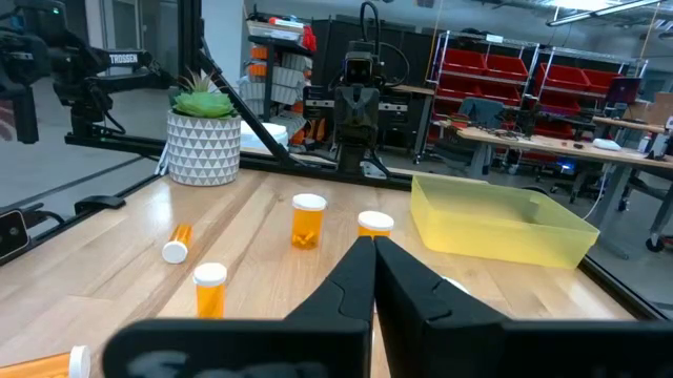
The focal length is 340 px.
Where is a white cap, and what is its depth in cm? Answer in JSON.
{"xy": [374, 221], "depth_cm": 43.1}
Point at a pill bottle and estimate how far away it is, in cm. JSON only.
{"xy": [309, 204], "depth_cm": 45.3}
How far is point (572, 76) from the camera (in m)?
3.813
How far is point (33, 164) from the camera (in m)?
2.734
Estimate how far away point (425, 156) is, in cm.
446.9
